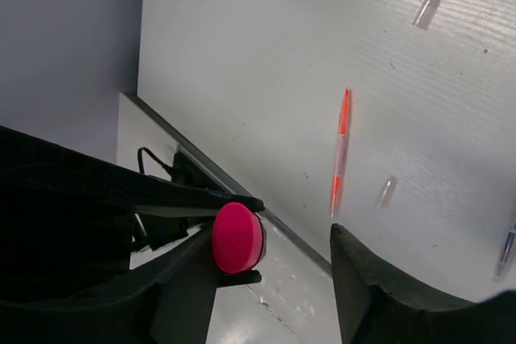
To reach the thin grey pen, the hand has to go right.
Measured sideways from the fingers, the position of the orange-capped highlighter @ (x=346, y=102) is 0.064 m right.
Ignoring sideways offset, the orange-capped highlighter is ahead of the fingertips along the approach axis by 0.215 m.
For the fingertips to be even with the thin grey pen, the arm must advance 0.063 m.
